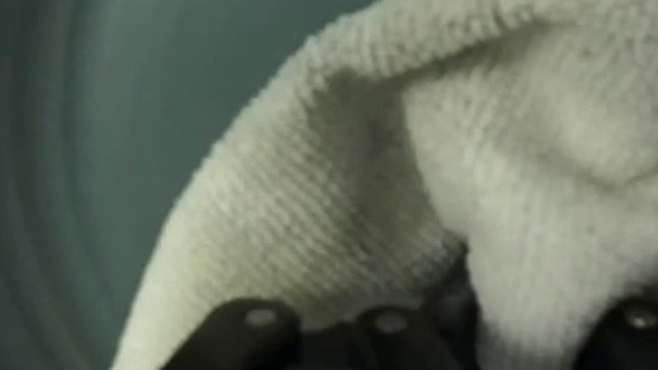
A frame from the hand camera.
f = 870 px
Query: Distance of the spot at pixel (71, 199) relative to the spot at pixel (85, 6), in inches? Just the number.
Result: 1.6
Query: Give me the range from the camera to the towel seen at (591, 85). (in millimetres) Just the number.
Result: 120
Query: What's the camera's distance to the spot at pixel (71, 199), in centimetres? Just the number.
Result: 18.7
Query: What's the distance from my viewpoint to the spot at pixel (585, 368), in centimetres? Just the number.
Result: 13.0
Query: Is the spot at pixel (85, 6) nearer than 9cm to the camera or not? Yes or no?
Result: no
